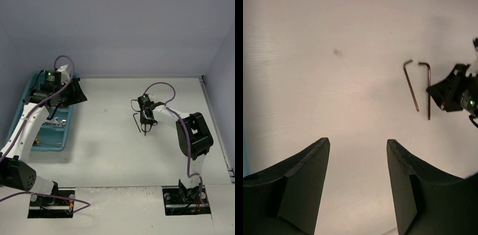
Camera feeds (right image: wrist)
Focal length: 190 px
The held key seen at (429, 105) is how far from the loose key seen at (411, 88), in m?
0.073 m.
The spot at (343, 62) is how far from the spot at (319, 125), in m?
0.138 m.
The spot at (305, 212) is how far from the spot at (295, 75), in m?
0.303 m.
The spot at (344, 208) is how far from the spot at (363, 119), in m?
0.201 m.
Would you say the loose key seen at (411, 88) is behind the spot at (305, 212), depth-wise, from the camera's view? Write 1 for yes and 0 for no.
1
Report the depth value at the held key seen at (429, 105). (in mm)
491 mm.
